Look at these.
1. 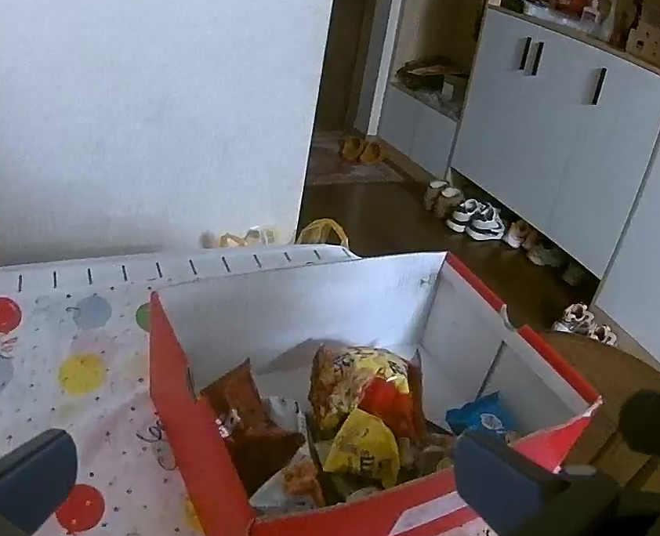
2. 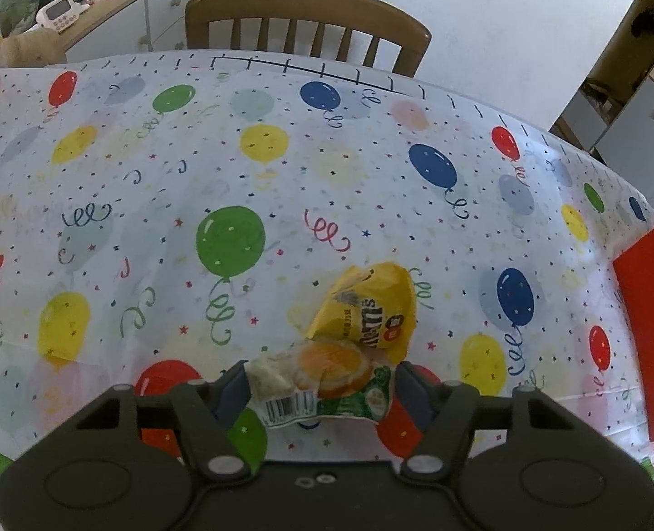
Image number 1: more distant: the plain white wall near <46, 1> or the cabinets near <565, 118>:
The cabinets.
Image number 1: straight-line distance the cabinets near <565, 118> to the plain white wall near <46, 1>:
183 cm.
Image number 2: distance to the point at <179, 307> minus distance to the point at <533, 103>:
-77 cm.
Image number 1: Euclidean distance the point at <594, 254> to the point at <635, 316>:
29 cm.
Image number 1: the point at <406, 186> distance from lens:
288 cm.
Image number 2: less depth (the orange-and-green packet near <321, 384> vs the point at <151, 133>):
The orange-and-green packet near <321, 384>.
